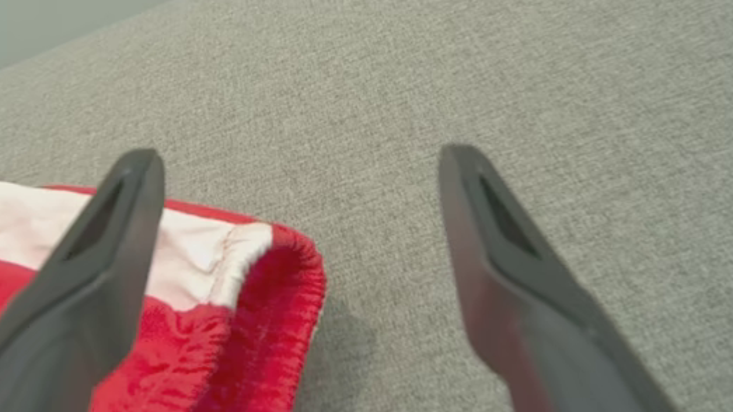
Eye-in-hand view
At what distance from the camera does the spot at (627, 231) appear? about 7.6 inches
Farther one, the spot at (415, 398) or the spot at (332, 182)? the spot at (332, 182)
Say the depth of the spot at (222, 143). about 10.3 inches
